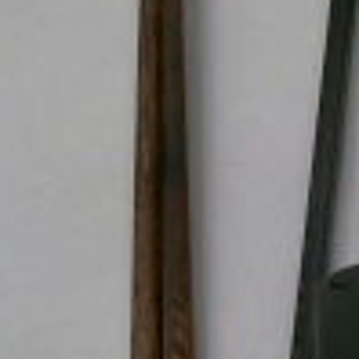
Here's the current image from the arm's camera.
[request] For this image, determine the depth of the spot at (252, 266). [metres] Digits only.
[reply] 0.171
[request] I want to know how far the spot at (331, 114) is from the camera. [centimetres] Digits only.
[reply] 18.6
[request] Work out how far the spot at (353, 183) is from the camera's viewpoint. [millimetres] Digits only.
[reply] 175
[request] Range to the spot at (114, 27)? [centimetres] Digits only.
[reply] 23.0
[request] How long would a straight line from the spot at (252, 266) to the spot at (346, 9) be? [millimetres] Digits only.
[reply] 76
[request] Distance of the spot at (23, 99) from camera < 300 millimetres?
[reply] yes
